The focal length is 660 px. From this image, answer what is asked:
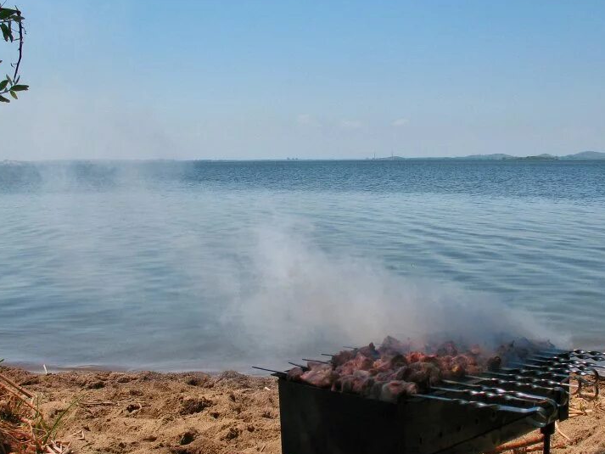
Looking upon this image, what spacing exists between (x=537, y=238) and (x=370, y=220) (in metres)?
8.68

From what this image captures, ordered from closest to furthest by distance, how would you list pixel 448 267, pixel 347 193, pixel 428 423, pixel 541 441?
pixel 428 423, pixel 541 441, pixel 448 267, pixel 347 193

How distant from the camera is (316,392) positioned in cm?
338

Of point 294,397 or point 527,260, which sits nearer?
point 294,397

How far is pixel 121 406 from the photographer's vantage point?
23.9ft

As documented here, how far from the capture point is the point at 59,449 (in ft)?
19.0

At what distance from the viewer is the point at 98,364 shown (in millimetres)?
9882

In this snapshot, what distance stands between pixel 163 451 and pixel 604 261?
46.9 ft

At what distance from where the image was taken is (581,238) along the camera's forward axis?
21576 millimetres

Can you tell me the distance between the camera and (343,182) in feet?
240

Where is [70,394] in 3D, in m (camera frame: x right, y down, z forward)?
(-2.68, 1.93, 7.73)

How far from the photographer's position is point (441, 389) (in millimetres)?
3161

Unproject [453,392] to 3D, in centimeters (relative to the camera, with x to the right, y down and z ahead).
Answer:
(77, 85, 331)

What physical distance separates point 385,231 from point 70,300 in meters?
13.0

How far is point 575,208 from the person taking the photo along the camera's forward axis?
34.4 metres

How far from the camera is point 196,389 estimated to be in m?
7.90

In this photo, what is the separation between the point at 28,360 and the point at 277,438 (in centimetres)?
553

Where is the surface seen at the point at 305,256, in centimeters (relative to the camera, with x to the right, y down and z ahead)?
(9, 75, 1657)

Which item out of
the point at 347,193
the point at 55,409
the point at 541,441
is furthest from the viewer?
the point at 347,193

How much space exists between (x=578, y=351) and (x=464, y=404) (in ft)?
4.66

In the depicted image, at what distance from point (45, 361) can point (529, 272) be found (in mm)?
10694

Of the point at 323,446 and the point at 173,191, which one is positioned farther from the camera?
the point at 173,191

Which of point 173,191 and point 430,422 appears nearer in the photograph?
point 430,422
